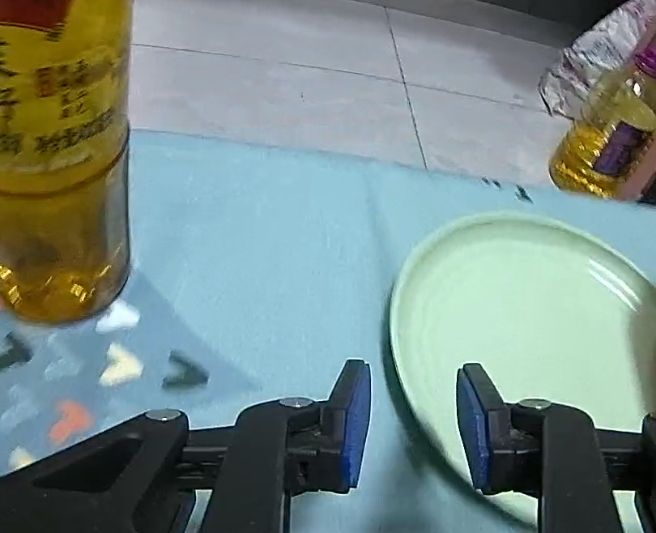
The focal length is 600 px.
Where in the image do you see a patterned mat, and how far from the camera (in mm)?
(4, 390), 175 mm

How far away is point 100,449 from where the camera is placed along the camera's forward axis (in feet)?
0.287

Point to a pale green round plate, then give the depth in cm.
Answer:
(514, 309), 24.3 cm

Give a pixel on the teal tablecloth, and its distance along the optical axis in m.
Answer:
(279, 244), 0.240 m

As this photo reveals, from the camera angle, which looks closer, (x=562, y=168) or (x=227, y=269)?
(x=227, y=269)

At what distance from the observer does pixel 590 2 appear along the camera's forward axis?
1467 mm

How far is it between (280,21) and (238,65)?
22.9 cm

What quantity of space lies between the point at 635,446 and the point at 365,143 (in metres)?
1.086

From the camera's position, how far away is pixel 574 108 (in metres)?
1.333

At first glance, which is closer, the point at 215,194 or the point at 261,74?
the point at 215,194

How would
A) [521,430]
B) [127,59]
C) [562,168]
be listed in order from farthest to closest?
[562,168] > [127,59] > [521,430]

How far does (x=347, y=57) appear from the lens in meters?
1.327

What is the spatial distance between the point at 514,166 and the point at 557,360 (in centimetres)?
105.7

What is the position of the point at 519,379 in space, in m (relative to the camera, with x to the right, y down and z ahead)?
(0.072, 0.044, 0.220)

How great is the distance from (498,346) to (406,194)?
0.085 m

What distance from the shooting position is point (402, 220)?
263 millimetres

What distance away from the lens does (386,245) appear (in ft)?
0.827

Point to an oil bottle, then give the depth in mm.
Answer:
(611, 130), 1058 mm

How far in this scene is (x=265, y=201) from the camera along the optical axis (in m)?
0.253

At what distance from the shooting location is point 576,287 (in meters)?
0.260

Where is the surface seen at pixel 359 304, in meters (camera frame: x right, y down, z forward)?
(0.012, 0.014, 0.229)
